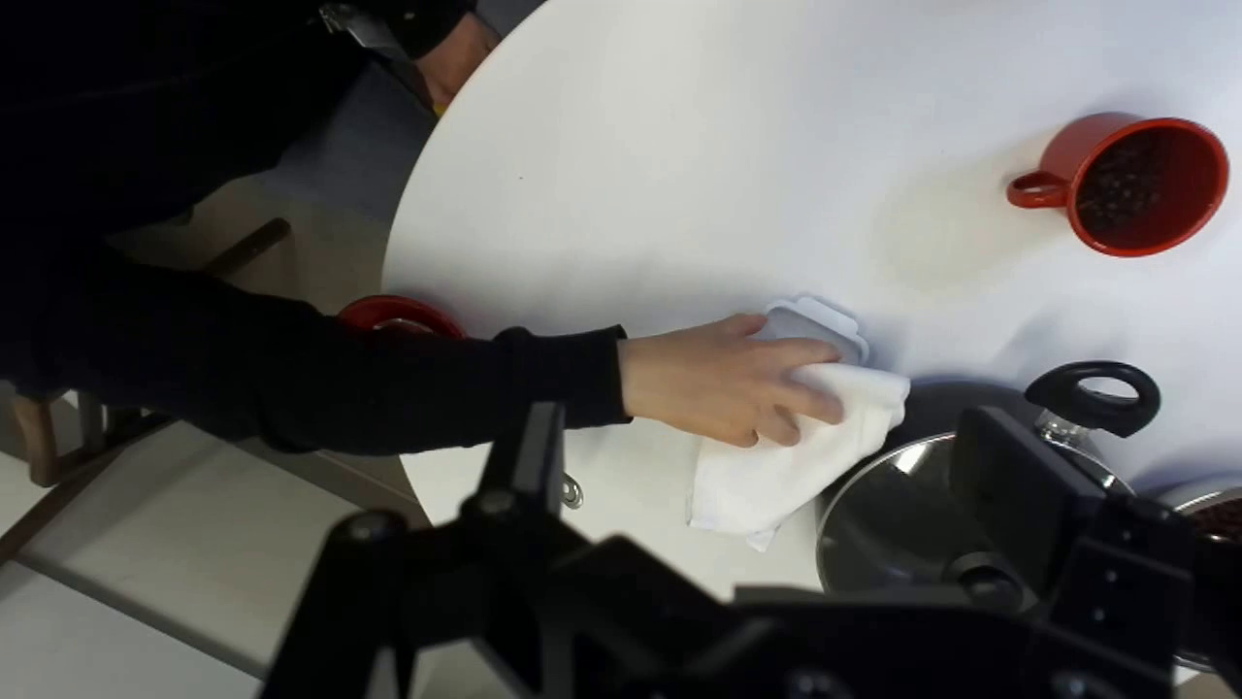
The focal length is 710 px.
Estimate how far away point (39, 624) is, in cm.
131.6
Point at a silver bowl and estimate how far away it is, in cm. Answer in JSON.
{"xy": [1202, 497], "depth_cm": 58.1}
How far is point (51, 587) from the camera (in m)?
1.38
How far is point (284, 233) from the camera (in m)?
1.62
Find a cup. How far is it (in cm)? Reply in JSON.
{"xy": [1074, 147], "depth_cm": 51.1}
